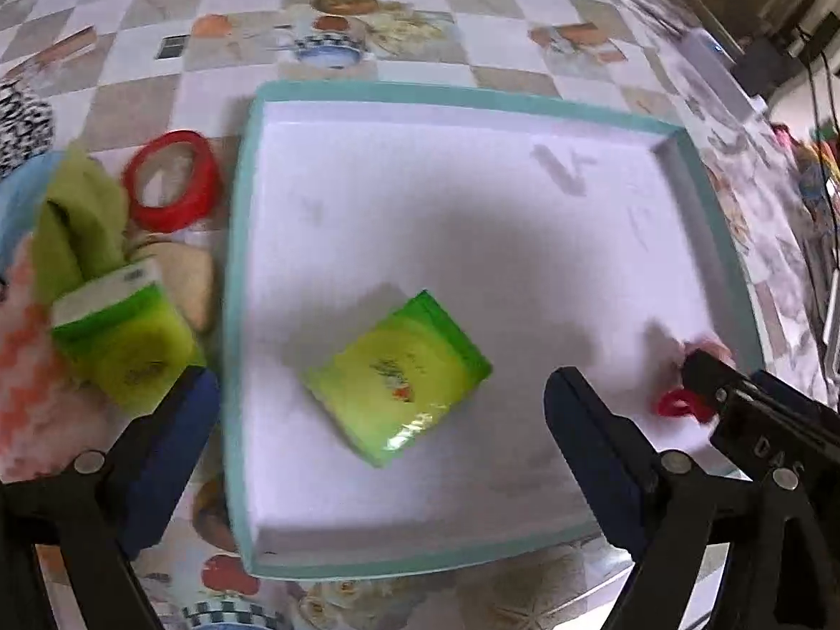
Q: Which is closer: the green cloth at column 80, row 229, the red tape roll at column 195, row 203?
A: the green cloth
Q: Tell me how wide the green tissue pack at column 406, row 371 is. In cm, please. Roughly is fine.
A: 6 centimetres
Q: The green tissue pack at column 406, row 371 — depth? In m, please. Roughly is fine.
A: 0.17 metres
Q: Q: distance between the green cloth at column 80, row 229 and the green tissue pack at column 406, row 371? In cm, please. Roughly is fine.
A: 14 centimetres
